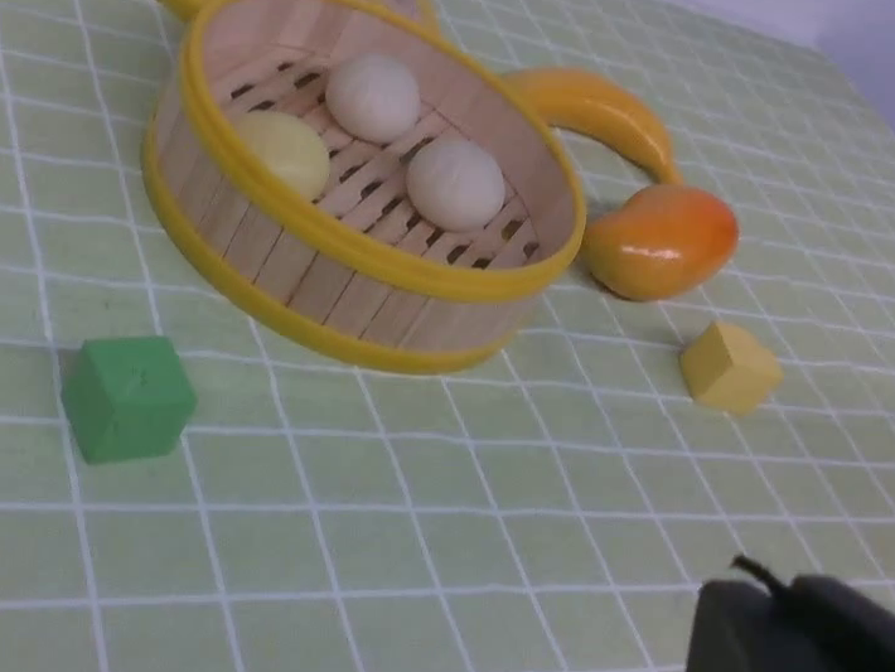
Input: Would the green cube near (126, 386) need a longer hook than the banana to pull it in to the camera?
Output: no
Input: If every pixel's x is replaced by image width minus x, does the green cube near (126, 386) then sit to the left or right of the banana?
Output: right
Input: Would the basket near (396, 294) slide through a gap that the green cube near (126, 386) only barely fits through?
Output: no
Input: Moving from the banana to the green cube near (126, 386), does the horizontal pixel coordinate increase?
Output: no
